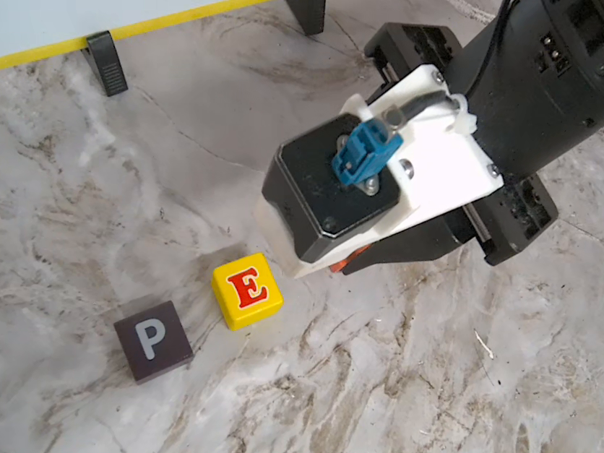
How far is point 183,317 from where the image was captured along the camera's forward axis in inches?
10.03

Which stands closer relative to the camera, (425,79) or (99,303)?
(425,79)

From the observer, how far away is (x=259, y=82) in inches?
12.80

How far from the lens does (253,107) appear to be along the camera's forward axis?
31.7 centimetres

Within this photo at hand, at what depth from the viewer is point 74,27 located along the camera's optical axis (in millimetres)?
278

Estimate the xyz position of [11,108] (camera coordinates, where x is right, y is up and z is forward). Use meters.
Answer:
(-0.160, 0.059, 0.279)

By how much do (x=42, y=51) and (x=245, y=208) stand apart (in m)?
0.132

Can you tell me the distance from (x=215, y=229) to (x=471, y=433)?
0.181m

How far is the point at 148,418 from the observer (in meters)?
0.231

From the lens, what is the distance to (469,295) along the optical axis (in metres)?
0.300

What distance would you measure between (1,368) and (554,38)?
0.264 metres

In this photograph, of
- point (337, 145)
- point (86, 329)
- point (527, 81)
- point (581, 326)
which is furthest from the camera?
point (581, 326)

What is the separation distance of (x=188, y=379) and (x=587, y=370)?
244 mm

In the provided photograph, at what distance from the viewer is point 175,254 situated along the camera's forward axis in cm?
26.7

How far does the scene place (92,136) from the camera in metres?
0.283

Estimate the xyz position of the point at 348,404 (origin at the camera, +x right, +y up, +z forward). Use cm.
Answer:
(2.5, -9.2, 25.6)

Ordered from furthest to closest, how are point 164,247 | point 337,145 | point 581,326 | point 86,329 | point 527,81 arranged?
point 581,326 → point 164,247 → point 86,329 → point 527,81 → point 337,145

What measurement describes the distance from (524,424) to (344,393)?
11.1cm

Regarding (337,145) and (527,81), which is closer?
(337,145)

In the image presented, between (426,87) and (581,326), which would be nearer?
(426,87)

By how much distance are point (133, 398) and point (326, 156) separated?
6.27 inches

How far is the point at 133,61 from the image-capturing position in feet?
1.015

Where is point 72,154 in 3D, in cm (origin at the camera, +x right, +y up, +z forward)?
(-12.7, 3.5, 27.7)
